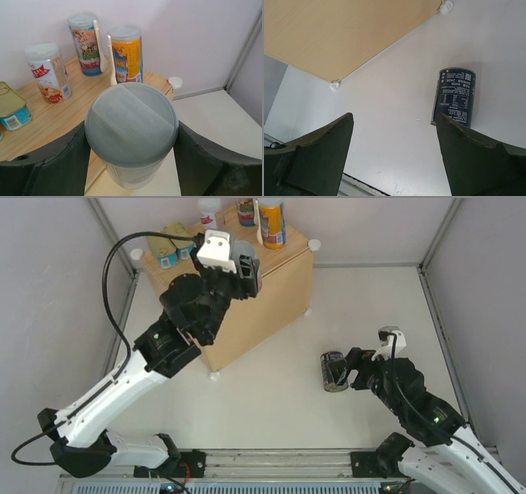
How far is the orange-labelled can seen at 127,54 beyond the point at 105,149 as seen from the camera?
A. 0.23 m B. 0.12 m
A.
Find the real distance, not the image one, between the red-white can seen at 49,72 and the orange-labelled can seen at 127,54.
A. 0.09 m B. 0.28 m C. 0.15 m D. 0.50 m
C.
What is the distance between the camera and the point at 214,8?
A. 0.28 m B. 0.92 m C. 0.41 m D. 0.62 m
D.
